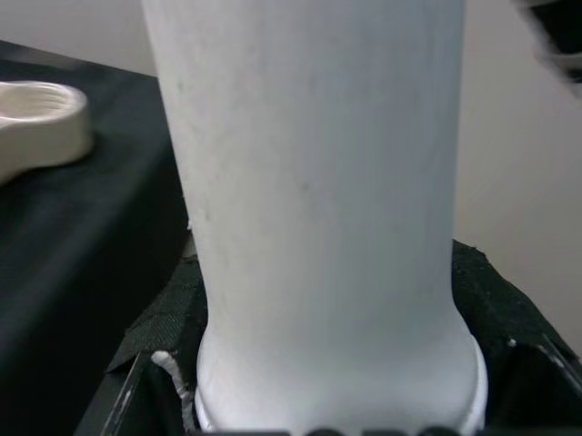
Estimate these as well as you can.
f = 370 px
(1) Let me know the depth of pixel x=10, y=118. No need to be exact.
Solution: ~23 centimetres
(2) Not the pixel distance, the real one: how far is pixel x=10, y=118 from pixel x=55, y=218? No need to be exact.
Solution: ~8 centimetres
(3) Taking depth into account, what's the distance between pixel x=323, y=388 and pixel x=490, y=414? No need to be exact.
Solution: ~3 centimetres
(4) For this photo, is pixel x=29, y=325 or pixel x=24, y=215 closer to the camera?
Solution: pixel x=29, y=325
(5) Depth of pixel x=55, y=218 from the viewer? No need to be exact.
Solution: ~22 centimetres
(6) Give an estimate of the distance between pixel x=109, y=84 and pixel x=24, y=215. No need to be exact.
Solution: ~18 centimetres
